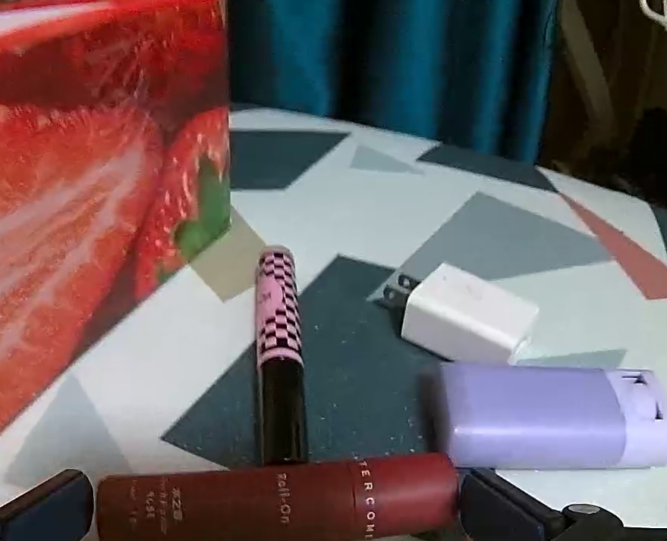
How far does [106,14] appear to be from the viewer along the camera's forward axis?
173 mm

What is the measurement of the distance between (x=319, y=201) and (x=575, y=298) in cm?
16.0

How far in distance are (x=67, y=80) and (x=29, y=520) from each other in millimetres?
139

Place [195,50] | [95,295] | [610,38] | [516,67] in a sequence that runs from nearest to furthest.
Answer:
[95,295] → [195,50] → [516,67] → [610,38]

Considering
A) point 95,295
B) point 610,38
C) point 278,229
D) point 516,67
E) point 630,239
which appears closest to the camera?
point 95,295

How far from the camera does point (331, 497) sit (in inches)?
4.86

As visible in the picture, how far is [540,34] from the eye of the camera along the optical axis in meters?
0.564

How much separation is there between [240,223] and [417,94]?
0.904 ft

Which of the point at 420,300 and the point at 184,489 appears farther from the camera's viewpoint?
the point at 420,300

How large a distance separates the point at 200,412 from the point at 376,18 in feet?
1.373

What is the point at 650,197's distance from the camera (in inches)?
28.61

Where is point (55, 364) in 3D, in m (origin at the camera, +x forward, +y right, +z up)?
(0.196, -0.105, -0.034)

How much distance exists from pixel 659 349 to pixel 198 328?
21.8 cm

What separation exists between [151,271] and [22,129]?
0.337 feet

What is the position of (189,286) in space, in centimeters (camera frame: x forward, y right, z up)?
(25.9, -6.7, -0.7)

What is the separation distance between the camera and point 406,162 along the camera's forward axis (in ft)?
1.361

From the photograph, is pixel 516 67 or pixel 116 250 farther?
pixel 516 67

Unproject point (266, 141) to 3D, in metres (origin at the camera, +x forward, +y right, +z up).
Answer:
(0.433, -0.050, 0.101)

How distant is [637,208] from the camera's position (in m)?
0.395

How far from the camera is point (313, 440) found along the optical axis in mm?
187

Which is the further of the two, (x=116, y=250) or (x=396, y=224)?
(x=396, y=224)

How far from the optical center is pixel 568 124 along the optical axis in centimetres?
88.0

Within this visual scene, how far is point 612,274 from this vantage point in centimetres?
30.2
